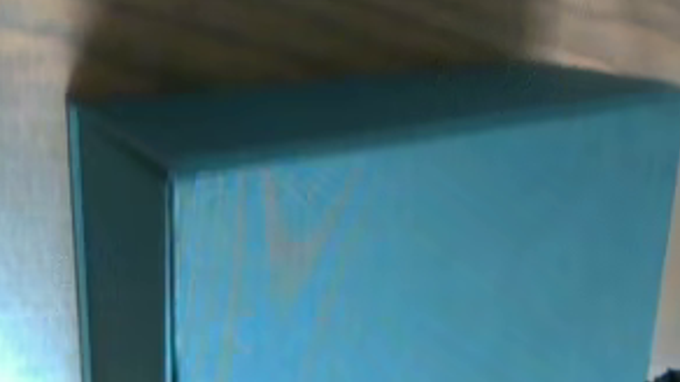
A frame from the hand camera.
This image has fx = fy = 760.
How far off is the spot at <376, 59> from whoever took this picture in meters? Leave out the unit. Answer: 0.298
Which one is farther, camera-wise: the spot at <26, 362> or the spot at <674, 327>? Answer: spot at <674, 327>
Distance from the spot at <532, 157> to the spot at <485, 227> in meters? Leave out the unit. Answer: 0.026
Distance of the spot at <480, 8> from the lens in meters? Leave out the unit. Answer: 0.324
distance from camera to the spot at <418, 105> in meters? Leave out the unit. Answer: 0.241
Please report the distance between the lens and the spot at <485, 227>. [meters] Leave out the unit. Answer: 0.233
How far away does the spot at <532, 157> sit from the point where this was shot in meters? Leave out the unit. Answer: 0.237
